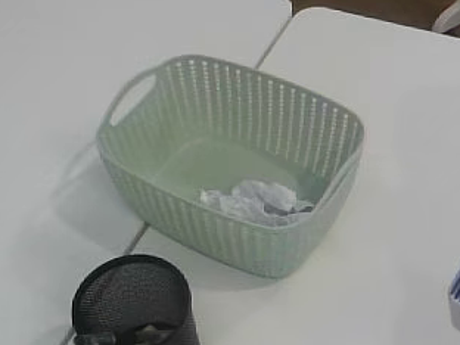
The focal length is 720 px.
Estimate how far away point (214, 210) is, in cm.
55.7
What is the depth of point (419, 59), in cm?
78.1
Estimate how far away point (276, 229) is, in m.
0.543
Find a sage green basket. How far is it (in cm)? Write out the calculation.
Pixel: (196, 124)
Endpoints: (186, 245), (262, 74)
Size in pixels = √((262 - 186)² + (245 - 74)²) = 187 px
Real size ≈ 17.0 cm
Depth = focal length × real size / size in pixels = 720 × 17.0 / 187 = 65.5 cm
